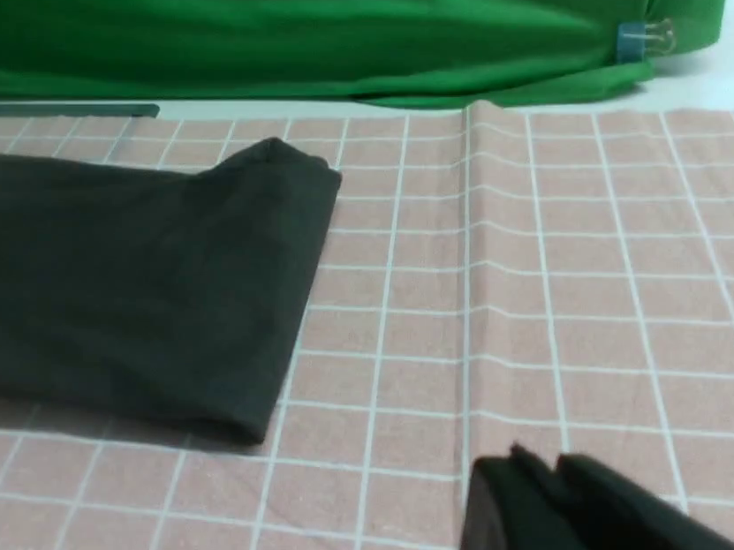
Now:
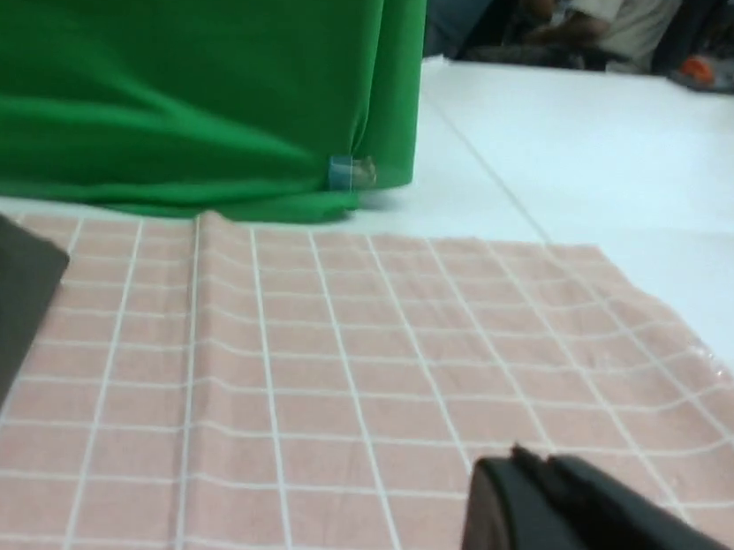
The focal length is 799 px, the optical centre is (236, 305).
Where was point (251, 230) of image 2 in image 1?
[526, 117]
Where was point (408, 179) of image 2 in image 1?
[715, 37]
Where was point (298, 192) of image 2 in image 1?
[578, 66]
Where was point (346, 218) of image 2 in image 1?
[637, 91]
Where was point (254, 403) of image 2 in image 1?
[533, 331]
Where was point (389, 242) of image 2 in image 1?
[687, 120]
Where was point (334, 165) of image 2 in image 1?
[623, 35]
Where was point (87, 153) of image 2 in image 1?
[351, 49]
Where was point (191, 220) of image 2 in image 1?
[460, 111]
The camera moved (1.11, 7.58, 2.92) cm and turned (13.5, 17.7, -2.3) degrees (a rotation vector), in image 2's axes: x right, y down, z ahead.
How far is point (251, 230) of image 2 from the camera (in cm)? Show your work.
In image 1: (526, 117)
Lens distortion: small
Without the rotation = (526, 117) rotated by (-13.5, -17.7, 2.3) degrees = (266, 321)
Shift in y = 321 - 230 = 91 px
Pixels from centre = 321 - 305 = 16 px
Depth = (focal length * move down - pixels from centre * move ahead) / shift = (799 * 7.58 - 16 * 2.92) / 91 = (6056.42 - 46.72) / 91 = 6009.7 / 91 = 66.0 cm
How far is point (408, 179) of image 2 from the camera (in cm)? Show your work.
In image 1: (715, 37)
Lens distortion: small
Without the rotation = (715, 37) rotated by (-13.5, -17.7, 2.3) degrees = (416, 266)
Shift in y = 266 - 179 = 87 px
Pixels from centre = 266 - 305 = -39 px
Depth = (focal length * move down - pixels from centre * move ahead) / shift = (799 * 7.58 - (-39) * 2.92) / 87 = (6056.42 - (-113.88)) / 87 = 6170.3 / 87 = 70.9 cm
